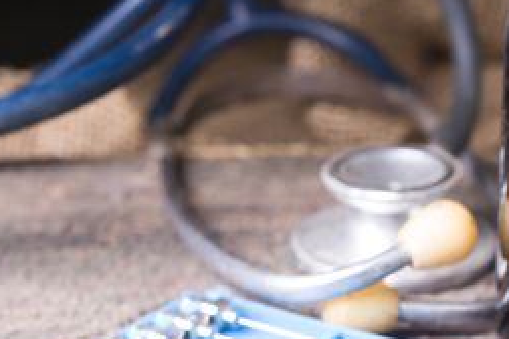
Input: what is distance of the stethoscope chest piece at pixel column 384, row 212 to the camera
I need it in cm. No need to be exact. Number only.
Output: 43
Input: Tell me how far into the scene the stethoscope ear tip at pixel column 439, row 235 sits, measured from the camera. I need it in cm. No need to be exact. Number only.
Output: 40
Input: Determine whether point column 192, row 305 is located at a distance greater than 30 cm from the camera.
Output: yep
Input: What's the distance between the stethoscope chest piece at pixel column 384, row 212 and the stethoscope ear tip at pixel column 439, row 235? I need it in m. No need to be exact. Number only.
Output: 0.04
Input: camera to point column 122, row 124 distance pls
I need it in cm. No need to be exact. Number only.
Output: 51
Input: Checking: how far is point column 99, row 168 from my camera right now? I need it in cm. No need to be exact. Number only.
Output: 50
